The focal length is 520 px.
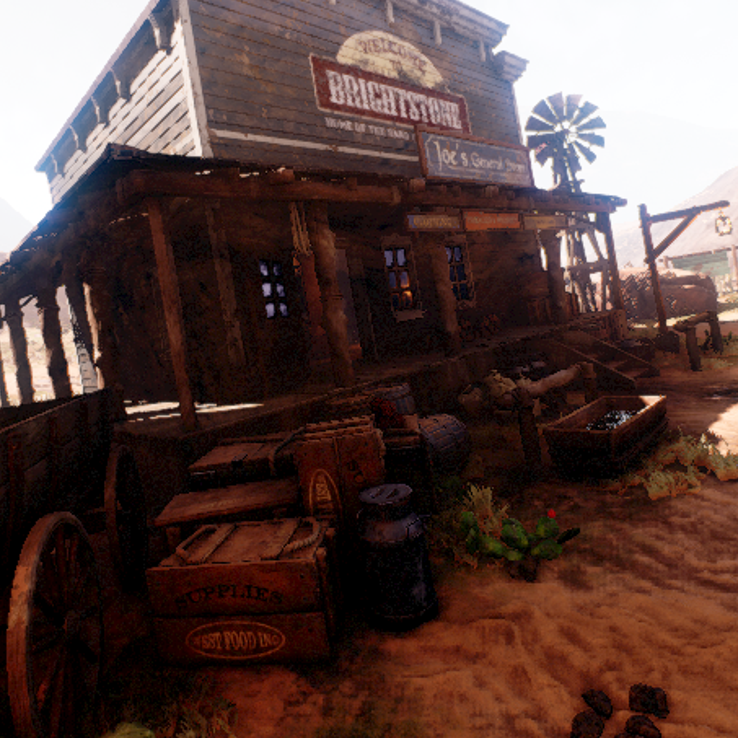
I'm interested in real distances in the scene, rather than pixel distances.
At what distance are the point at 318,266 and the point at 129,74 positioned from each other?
5727 mm

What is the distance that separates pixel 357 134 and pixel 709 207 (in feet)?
25.5

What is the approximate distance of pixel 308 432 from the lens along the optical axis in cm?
416

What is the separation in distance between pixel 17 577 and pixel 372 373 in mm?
5769

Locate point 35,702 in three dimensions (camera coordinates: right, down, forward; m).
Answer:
(-1.40, 1.38, 2.22)

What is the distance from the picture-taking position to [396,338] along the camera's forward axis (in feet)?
33.8

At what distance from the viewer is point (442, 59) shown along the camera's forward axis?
38.9 ft

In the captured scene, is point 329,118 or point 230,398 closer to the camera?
point 230,398

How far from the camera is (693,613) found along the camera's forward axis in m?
3.17

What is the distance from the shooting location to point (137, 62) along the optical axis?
330 inches

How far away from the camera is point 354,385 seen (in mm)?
6859

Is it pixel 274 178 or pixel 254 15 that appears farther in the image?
pixel 254 15

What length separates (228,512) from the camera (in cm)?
388

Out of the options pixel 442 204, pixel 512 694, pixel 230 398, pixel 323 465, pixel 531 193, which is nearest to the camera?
pixel 512 694

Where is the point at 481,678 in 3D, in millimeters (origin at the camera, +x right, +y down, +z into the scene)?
(559, 1559, 2879)

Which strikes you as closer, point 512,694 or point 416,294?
point 512,694

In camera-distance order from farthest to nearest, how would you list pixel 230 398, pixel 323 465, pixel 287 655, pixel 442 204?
pixel 442 204 > pixel 230 398 > pixel 323 465 > pixel 287 655

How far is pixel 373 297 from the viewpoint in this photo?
32.5ft

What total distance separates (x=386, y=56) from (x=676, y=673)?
442 inches

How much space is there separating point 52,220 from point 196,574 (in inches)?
181

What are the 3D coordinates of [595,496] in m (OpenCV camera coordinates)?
(1.97, 1.09, 4.89)

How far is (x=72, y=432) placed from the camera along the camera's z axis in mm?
3504

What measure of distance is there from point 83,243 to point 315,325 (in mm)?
6613
